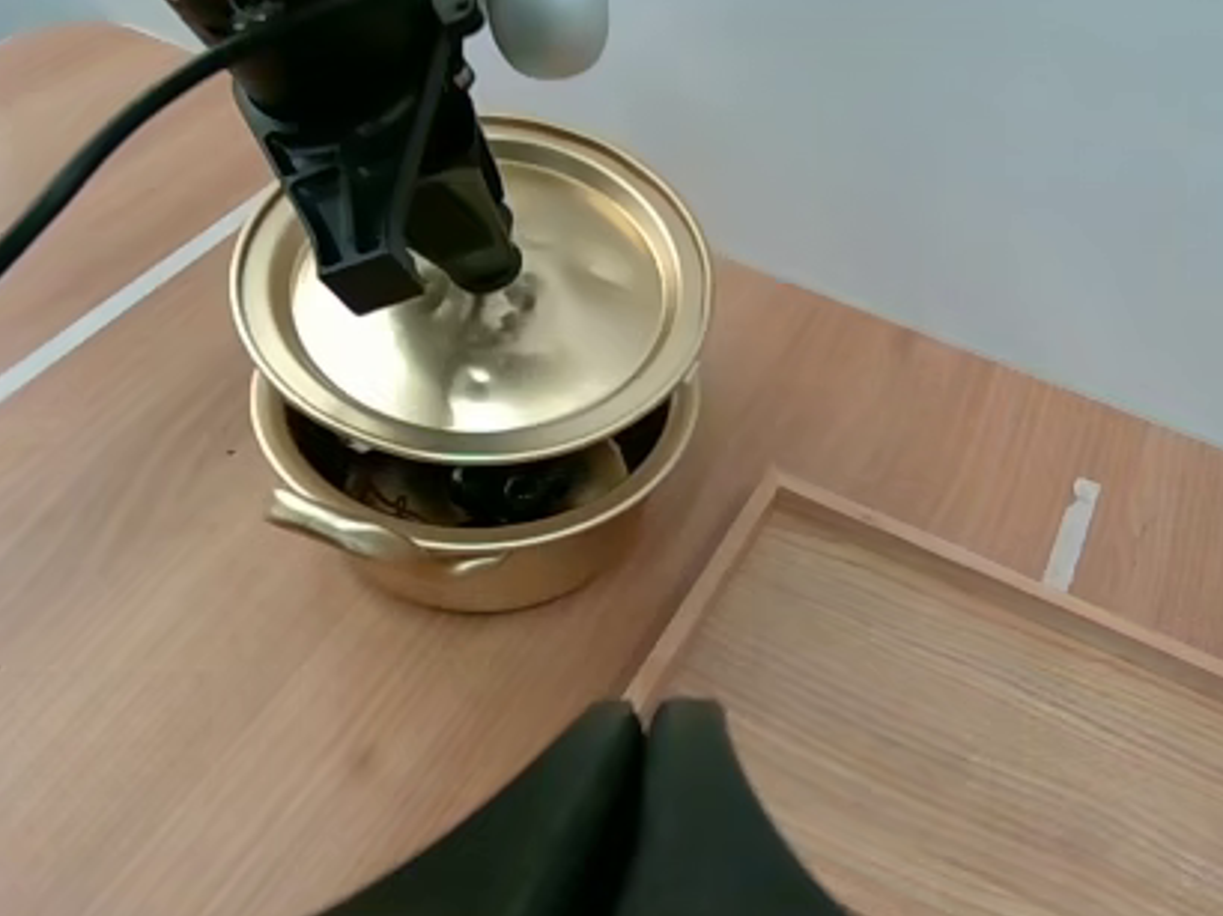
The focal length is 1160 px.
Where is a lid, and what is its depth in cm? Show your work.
Location: (547, 365)
Endpoints: (263, 374), (696, 228)
Apparent size = √((696 - 263)² + (374 - 228)²) = 457 px
Physical size ≈ 16.3 cm
Depth = focal length · physical size / apparent size = 1160 · 16.3 / 457 = 41.4 cm
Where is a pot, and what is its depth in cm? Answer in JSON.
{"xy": [454, 568], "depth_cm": 39.7}
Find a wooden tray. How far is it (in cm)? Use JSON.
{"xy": [1084, 816], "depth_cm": 41.5}
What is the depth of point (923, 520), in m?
0.512
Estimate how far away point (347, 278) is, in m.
0.303
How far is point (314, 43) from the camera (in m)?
0.279
